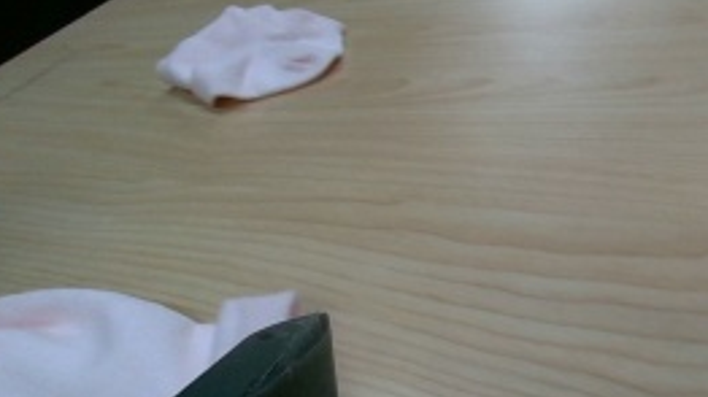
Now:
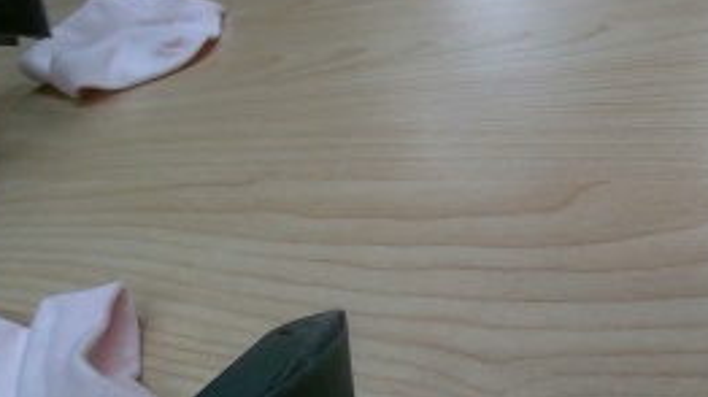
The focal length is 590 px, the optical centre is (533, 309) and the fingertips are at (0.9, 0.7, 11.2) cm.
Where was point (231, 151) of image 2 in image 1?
[371, 169]
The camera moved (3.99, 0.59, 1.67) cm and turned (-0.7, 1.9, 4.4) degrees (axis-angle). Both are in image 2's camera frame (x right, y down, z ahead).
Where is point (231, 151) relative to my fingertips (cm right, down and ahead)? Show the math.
In image 1: (371, 169)
Lens distortion: small
Corrected for the turn = (371, 169) rotated by (0.7, -1.9, -4.4) degrees = (339, 174)
Shift in x = 339 - 231 = 108 px
Pixels from centre = 339 - 533 = -194 px
Depth = (focal length * move right - pixels from centre * move ahead) / shift = (590 * 3.99 - (-194) * 1.67) / 108 = (2354.1 - (-323.98)) / 108 = 2678.08 / 108 = 24.8 cm
Right of the camera: about -12.9 cm
Down from the camera: about -6.7 cm
Offset = (right, down, depth) - fingertips = (-12.9, -6.7, 24.8) - (0.9, 0.7, 11.2) = (-13.8, -7.4, 13.6) cm
Would closing now pinch that exact spot? no
